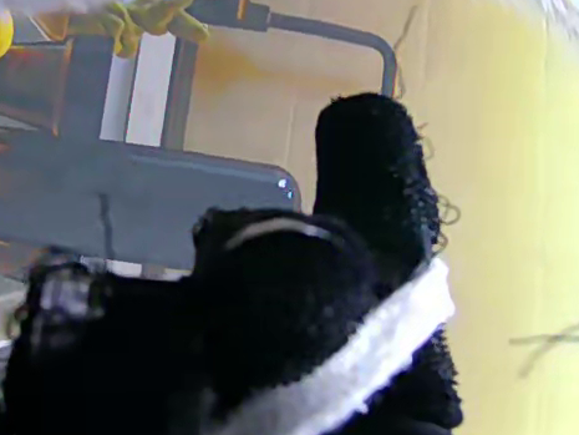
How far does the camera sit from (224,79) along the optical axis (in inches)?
20.49

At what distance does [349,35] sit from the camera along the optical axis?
54.6 cm

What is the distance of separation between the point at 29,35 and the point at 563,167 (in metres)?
0.425

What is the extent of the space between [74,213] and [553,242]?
0.369m

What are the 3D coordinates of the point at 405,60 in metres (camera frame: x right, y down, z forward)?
(0.085, -0.122, 0.555)

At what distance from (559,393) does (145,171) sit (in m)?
0.358

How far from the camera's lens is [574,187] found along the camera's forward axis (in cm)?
57.9

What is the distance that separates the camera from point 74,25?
0.498m

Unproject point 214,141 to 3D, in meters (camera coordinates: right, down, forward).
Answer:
(-0.059, -0.058, 0.516)

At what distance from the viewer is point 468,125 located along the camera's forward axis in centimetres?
56.4

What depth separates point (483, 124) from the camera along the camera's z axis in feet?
1.859

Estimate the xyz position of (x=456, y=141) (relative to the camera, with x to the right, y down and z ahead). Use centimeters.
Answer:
(12.4, -5.9, 56.1)

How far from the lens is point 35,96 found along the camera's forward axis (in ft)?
1.588

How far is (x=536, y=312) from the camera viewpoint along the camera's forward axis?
1.861 feet

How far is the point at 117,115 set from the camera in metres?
0.499
